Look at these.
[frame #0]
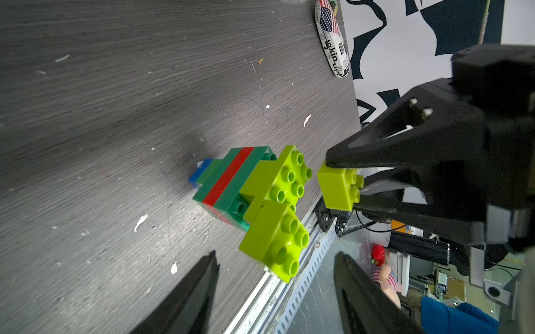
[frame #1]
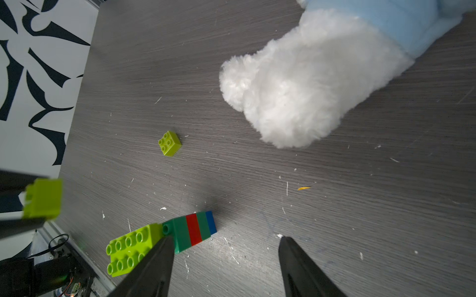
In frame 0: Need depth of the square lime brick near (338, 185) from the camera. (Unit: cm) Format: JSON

{"value_cm": 12.8}

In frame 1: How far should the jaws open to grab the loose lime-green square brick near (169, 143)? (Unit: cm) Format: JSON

{"value_cm": 3.9}

